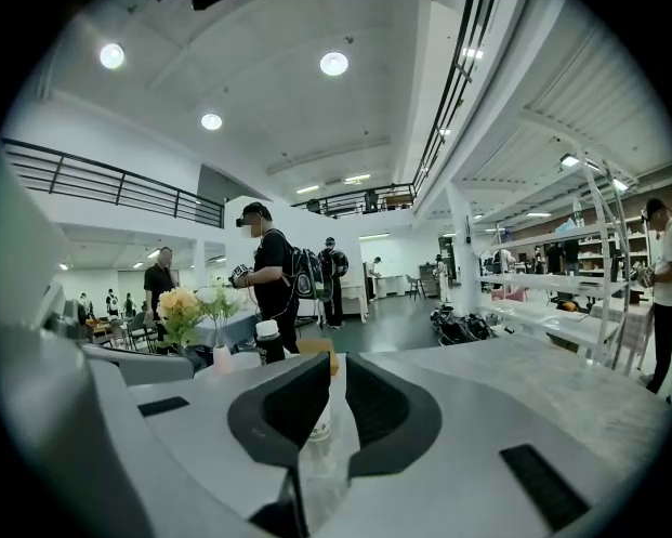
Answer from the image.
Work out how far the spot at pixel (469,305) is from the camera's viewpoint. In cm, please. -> Approximately 212 centimeters.
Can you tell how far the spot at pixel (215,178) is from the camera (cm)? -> 422 centimeters from the camera.
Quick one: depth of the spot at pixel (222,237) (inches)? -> Close to 168 inches.
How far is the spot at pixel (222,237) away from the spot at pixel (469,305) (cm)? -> I'd say 608 centimeters.
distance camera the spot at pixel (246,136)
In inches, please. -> Maybe 158 inches.
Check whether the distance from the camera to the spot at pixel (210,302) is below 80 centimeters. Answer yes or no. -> Yes.
